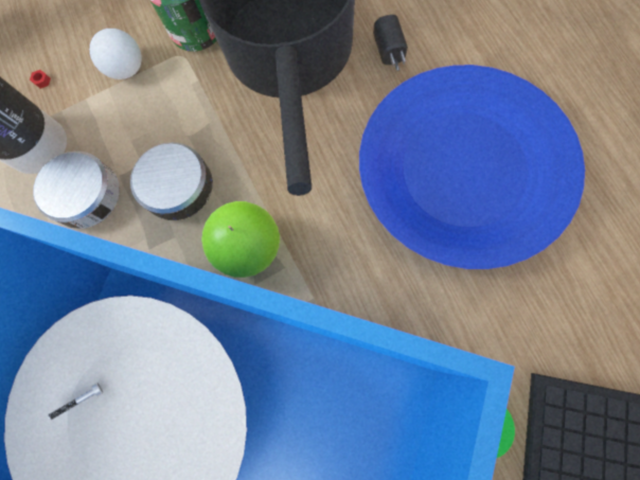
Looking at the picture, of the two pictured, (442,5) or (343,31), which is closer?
(343,31)

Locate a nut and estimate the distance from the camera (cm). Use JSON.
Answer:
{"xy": [39, 75], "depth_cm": 56.0}

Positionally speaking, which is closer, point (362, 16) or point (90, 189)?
point (90, 189)

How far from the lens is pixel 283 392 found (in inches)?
17.40

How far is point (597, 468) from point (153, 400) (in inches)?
15.99

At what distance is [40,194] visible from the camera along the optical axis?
0.482m

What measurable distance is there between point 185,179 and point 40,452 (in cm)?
28.4

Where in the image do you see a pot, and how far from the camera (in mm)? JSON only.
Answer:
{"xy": [259, 60], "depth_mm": 468}

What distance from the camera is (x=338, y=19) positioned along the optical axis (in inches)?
17.63

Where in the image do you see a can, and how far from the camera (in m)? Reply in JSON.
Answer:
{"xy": [76, 190], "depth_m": 0.480}

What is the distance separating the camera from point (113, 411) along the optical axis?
37.2 cm

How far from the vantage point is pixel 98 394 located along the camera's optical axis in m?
0.366

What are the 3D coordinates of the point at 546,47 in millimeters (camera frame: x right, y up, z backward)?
(278, 237, -530)

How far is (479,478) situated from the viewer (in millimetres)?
263

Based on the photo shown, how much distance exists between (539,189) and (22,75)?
0.655m

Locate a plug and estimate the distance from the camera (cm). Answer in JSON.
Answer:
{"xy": [390, 40], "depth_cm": 50.5}

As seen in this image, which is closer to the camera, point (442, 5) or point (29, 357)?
point (29, 357)

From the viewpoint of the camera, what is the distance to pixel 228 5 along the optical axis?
54.3 centimetres

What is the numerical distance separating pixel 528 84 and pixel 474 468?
1.365 feet

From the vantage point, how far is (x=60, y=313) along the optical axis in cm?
42.7

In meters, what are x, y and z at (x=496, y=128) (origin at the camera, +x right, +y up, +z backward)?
(0.206, 0.129, -0.502)
